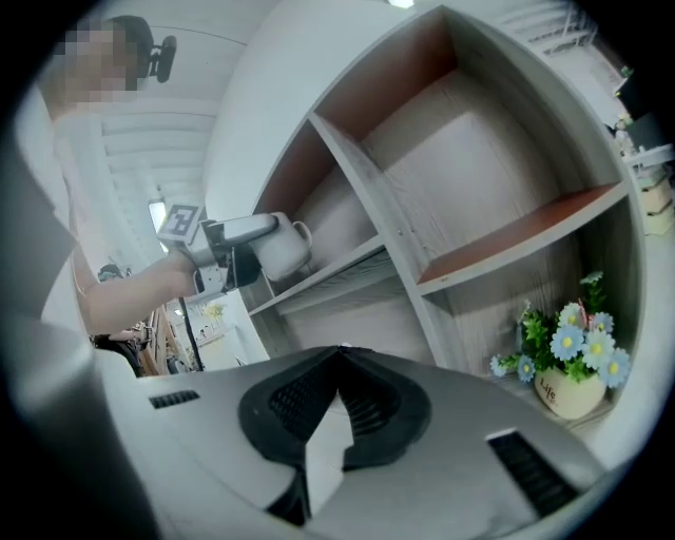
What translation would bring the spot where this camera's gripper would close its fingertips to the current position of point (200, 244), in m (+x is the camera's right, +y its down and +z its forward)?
(-0.177, -0.083, 0.067)

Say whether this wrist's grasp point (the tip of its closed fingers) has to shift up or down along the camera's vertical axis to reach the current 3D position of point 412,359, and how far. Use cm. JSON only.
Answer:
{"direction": "down", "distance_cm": 16.0}

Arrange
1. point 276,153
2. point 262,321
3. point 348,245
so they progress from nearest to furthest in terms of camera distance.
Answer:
1. point 348,245
2. point 276,153
3. point 262,321

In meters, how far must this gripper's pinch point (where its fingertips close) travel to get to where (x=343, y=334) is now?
0.370

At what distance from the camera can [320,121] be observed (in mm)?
175

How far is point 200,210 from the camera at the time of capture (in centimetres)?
18.5

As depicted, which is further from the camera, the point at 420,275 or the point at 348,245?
the point at 348,245

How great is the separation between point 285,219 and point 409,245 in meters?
0.189

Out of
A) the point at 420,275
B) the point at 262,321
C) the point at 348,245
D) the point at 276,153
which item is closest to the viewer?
the point at 420,275

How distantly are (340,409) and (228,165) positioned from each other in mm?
1262

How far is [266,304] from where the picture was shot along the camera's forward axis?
42.4cm

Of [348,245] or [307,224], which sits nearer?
[348,245]

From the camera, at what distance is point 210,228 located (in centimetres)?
19.0

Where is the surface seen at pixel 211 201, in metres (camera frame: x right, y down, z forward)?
(-1.134, -0.581, 1.144)

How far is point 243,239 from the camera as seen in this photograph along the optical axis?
0.691 feet

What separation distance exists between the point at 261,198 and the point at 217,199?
3.499 feet

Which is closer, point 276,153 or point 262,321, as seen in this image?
point 276,153

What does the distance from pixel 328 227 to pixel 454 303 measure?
12.35 inches

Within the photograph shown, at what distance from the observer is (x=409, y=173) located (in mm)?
238

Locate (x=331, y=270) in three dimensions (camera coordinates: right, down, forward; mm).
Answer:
(-9, 5, 225)

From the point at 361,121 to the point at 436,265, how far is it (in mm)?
273

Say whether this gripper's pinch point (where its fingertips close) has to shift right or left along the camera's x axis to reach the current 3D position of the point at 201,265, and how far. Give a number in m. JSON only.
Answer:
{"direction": "left", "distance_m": 0.184}

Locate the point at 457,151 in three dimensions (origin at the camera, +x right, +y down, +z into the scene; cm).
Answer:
(18.6, -18.1, 18.1)

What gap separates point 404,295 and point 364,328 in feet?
0.489

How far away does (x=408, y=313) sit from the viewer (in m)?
0.303

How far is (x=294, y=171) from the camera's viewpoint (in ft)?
0.934

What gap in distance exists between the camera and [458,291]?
0.772ft
